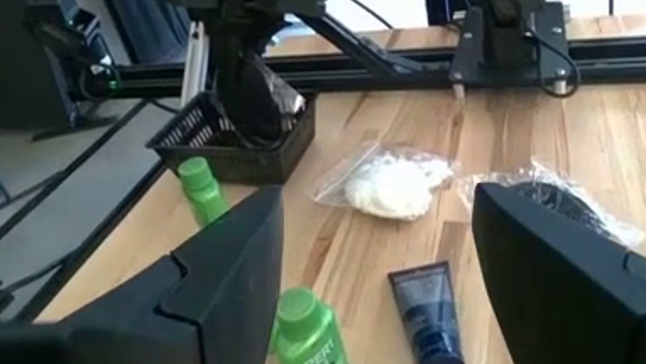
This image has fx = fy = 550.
the green bottle at column 312, row 354 left/right of gripper ... left
wrist frame vert delta from the gripper's centerline to the green bottle at column 312, row 354 ... down by 164 mm
the black basket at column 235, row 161 distance from fingertips ... 436 mm
the green bottle at column 312, row 354 depth along approach from the fingertips ... 125 mm
